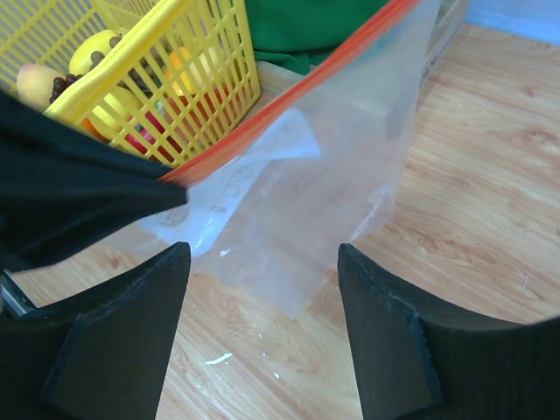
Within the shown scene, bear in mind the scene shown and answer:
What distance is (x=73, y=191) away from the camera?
129 mm

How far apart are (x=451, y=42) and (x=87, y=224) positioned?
55.1 centimetres

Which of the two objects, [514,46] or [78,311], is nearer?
[78,311]

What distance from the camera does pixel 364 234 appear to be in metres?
0.420

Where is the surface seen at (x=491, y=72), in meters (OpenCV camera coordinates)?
(0.300, -0.190, 0.472)

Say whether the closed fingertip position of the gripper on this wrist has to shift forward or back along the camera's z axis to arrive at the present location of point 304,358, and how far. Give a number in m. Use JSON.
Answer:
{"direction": "forward", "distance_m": 0.230}

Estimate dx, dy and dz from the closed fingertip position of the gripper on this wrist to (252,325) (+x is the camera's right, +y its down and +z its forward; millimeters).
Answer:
(-24, 121, 258)

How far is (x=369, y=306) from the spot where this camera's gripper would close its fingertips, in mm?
60

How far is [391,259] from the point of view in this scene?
402mm

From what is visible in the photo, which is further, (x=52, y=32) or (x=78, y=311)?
(x=52, y=32)

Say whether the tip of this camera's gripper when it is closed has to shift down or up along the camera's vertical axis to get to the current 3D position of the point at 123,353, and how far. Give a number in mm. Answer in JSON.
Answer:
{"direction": "down", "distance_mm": 18}

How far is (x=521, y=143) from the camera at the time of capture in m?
0.423

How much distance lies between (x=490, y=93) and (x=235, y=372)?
489mm

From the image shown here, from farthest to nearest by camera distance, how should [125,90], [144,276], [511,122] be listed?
[511,122]
[125,90]
[144,276]

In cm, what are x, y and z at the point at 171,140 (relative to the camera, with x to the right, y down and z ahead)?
(-13.3, -8.5, 42.7)

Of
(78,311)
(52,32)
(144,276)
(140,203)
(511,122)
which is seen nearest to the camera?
(78,311)

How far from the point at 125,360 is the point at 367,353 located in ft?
0.225

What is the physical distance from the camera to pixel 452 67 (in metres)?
0.489

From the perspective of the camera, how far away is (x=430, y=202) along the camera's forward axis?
41.9 centimetres

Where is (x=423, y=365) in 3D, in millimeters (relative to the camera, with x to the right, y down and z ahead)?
(28, 30, 64)

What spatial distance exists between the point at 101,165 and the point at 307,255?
29.9 centimetres

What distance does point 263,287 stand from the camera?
41.8 centimetres

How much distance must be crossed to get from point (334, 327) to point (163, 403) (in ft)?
0.717

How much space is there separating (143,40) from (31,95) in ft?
1.285

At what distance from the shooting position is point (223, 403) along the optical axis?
379 mm

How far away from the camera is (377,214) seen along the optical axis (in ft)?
1.361

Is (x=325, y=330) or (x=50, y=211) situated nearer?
(x=50, y=211)
